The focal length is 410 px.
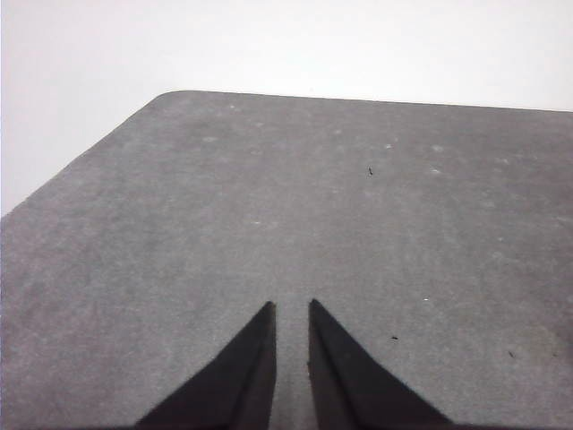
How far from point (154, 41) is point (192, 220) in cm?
44.4

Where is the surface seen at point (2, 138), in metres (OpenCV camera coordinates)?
(-0.560, -0.148, 0.784)

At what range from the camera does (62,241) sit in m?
0.351

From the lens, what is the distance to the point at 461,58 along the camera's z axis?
26.33 inches

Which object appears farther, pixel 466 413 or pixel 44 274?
pixel 44 274

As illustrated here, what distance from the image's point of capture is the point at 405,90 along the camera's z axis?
0.701m

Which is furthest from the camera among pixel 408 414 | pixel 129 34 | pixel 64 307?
pixel 129 34

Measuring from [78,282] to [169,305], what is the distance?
7.7cm

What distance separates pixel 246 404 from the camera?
0.262 feet

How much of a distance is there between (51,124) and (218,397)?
0.845 meters

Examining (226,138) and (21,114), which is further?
(21,114)

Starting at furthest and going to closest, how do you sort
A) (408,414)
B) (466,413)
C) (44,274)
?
(44,274) > (466,413) > (408,414)

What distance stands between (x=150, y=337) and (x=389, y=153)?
0.375 metres

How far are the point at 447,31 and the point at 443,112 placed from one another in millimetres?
124

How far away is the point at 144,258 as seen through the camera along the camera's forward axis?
13.12 inches

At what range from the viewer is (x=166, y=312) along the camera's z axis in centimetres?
28.4

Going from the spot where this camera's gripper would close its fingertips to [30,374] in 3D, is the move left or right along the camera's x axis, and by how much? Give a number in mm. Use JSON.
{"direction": "left", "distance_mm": 155}

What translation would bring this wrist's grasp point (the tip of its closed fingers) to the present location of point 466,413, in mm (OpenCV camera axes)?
(95, 80, 102)

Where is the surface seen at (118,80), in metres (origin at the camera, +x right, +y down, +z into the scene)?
(-0.307, -0.238, 0.719)

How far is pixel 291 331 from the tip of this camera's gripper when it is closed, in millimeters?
156

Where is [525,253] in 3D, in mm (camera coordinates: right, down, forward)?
(200, 33, 352)

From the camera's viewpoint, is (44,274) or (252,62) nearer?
(44,274)

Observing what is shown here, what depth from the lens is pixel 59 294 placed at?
29.6cm

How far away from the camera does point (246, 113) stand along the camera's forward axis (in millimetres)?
643

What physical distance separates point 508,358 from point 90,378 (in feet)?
0.835

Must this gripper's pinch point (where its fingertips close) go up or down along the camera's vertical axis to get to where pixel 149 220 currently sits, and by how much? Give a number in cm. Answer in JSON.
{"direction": "up", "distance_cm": 2.5}

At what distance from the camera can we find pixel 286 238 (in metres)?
0.361
